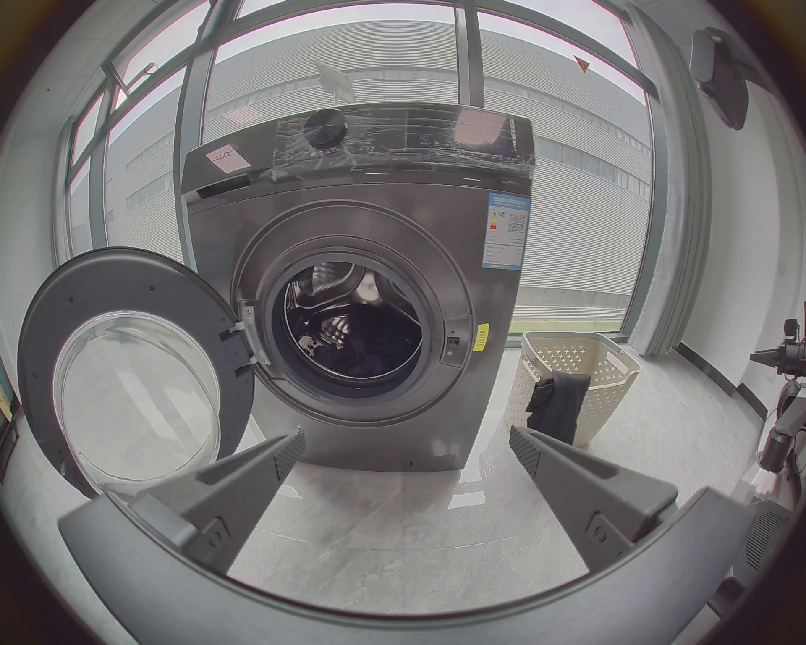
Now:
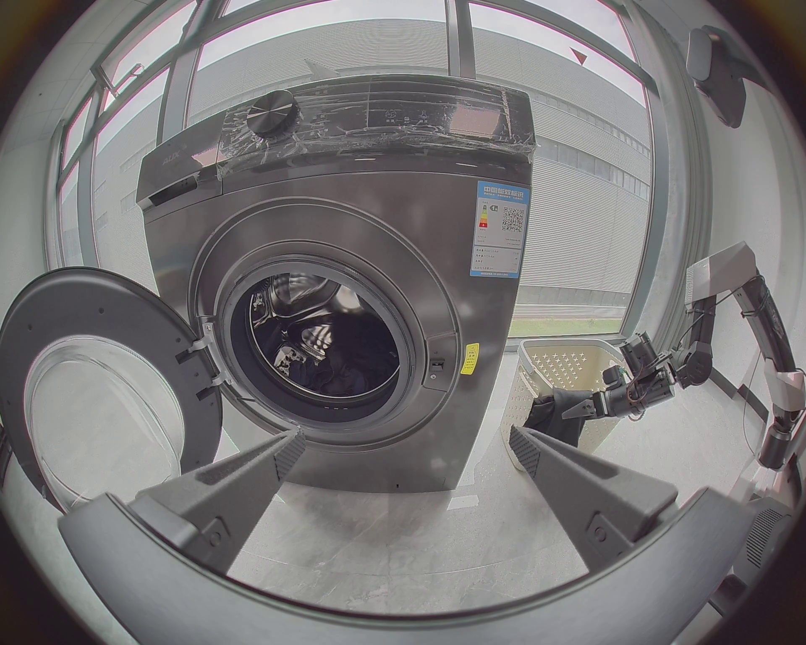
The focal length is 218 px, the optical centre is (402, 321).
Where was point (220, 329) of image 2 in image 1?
[261, 311]
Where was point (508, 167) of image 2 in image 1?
[514, 181]
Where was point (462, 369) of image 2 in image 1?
[474, 347]
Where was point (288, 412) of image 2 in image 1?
[317, 389]
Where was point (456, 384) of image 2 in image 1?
[468, 361]
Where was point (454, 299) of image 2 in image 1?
[468, 286]
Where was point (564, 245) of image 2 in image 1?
[566, 246]
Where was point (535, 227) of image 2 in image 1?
[539, 228]
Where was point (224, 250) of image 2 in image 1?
[273, 240]
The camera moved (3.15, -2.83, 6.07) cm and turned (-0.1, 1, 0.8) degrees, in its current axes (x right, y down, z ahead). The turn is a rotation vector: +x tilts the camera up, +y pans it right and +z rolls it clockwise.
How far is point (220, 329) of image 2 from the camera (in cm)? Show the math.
Match in image 1: (261, 311)
Lens distortion: too large to triangulate
Depth by eye: about 29.2 cm
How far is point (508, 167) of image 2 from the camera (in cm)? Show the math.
Match in image 1: (514, 181)
Lens distortion: too large to triangulate
Depth by eye: about 19.6 cm
